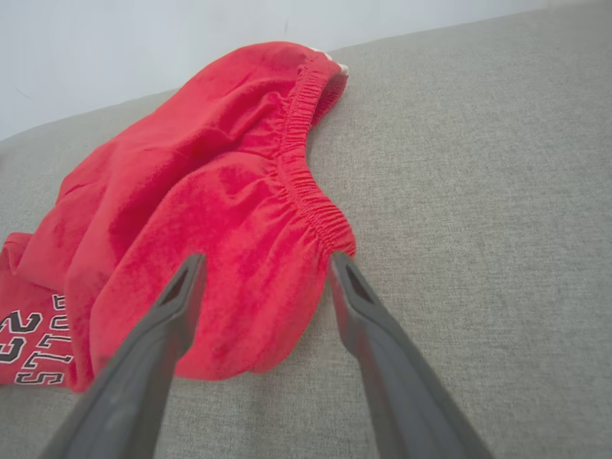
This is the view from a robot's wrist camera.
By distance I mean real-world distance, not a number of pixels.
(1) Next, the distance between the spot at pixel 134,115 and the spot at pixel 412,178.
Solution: 33.4 centimeters
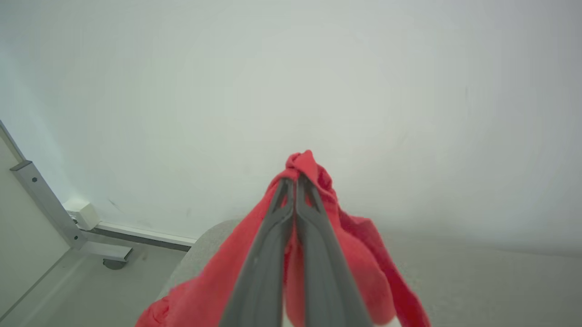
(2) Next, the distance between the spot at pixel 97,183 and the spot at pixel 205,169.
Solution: 34.8 centimeters
